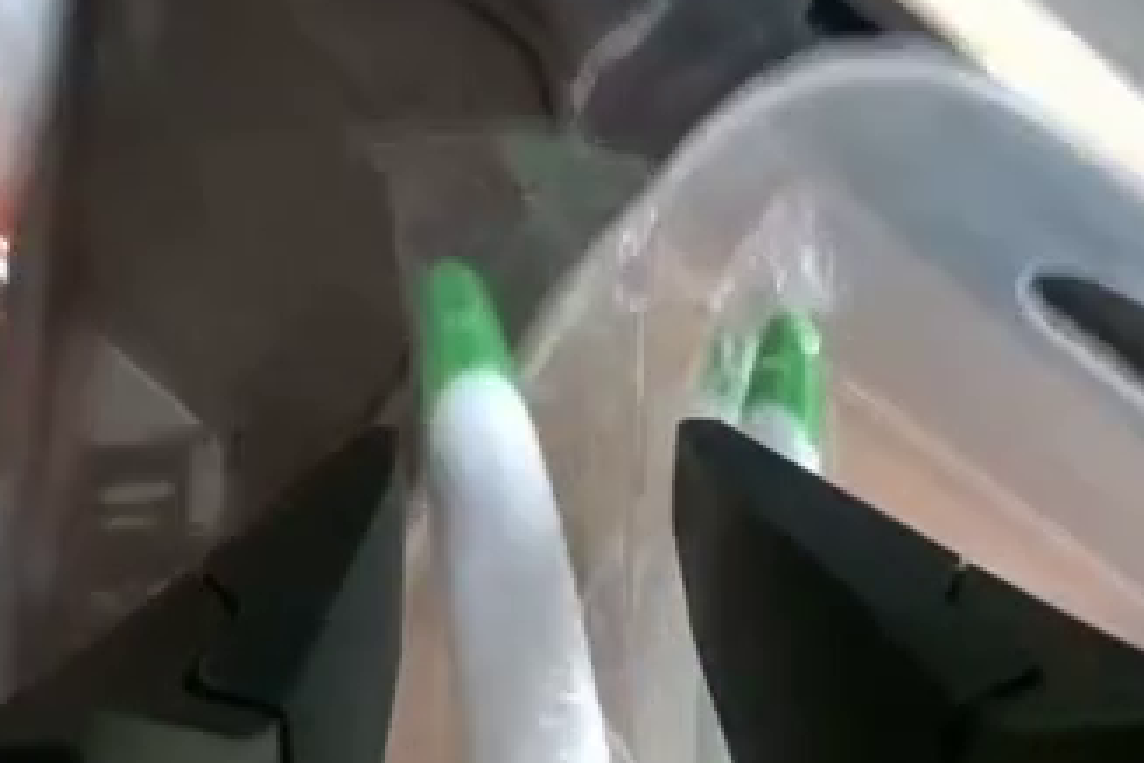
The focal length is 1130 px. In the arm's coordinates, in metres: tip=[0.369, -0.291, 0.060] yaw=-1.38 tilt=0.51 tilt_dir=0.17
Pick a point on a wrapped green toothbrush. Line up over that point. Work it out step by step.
Wrapped green toothbrush: pixel (495, 512)
Going straight down, the gripper lands at: (546, 465)
Gap right in the picture ≈ -0.006 m
Gap up in the picture ≈ -0.004 m
Picture right, in the arm's axes = (cos(yaw), sin(yaw)) = (cos(-1.38), sin(-1.38)) = (0.190, -0.982)
Picture up, in the arm's axes = (-sin(yaw), cos(yaw)) = (0.982, 0.190)
Move = gap right × picture right + gap up × picture up = -0.006 × (0.190, -0.982) + (-0.004) × (0.982, 0.190) = (-0.005, 0.005) m
Goal = tip + move = (0.369, -0.291) + (-0.005, 0.005) = (0.364, -0.286) m
Distance to move = √((-0.005)² + 0.005²) = 0.007 m
Lined up to begin with (within 0.02 m)? 0.007 < 0.02, so yes
